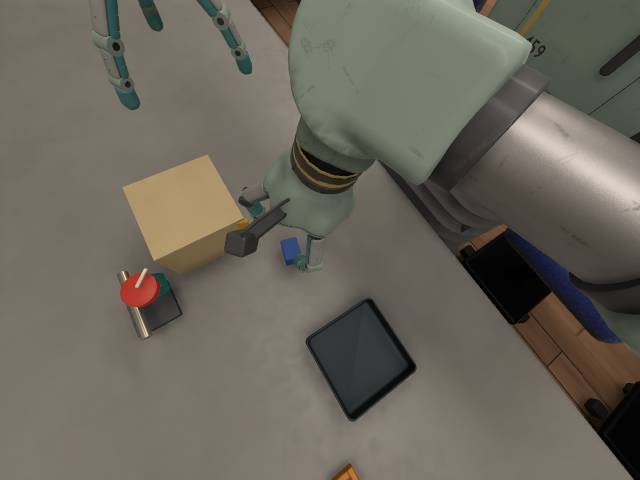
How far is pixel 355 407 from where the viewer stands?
1.298ft

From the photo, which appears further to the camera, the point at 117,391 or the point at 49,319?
the point at 49,319

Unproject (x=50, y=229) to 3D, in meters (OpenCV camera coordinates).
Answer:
(-0.498, -0.019, 0.449)

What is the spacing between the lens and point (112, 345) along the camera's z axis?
1.296 feet

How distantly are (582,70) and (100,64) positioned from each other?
0.956 metres

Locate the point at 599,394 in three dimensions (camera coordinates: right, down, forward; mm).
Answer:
(1335, 738, 1161)

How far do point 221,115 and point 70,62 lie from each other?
1.295 ft

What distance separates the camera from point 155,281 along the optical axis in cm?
33.9

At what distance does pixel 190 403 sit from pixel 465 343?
0.483 m

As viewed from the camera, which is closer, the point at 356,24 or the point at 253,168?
the point at 356,24

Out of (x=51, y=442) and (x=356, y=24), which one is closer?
(x=356, y=24)

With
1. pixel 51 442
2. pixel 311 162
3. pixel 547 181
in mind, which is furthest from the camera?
pixel 51 442

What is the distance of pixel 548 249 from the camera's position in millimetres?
103

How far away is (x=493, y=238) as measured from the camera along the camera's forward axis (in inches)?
55.26

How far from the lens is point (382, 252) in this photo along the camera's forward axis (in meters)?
0.501

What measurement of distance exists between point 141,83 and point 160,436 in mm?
738

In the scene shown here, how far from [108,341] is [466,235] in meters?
0.708

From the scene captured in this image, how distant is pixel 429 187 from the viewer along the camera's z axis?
1.635 feet

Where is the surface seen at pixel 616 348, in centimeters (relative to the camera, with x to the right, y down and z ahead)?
(152.4, 55.8, 124.9)

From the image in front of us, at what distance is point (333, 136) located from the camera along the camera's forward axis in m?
0.125

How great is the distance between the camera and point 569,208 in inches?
3.45

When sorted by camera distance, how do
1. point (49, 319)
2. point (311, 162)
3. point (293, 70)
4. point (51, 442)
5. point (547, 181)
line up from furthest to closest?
point (49, 319) > point (51, 442) > point (311, 162) > point (293, 70) > point (547, 181)

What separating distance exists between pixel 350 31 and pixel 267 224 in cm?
14.3
